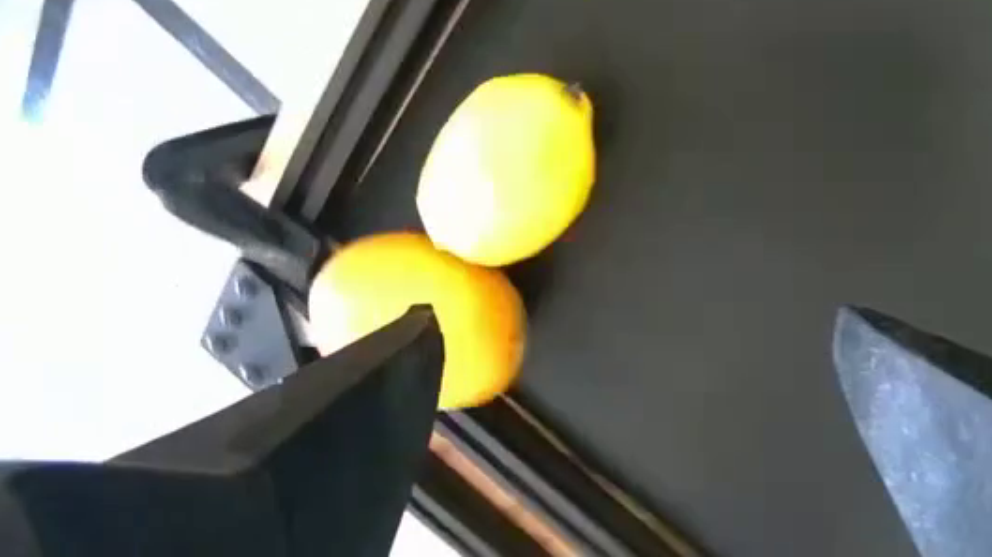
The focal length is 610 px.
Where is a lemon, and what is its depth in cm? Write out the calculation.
Location: (511, 164)
Endpoints: (471, 259), (551, 78)
Apparent size = √((551 - 471)² + (259 - 78)²) = 198 px
Real size ≈ 5.7 cm
Depth = focal length · real size / apparent size = 610 · 5.7 / 198 = 17.6 cm
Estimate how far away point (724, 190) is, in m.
0.19
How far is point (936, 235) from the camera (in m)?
0.17
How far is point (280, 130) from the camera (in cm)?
22.0
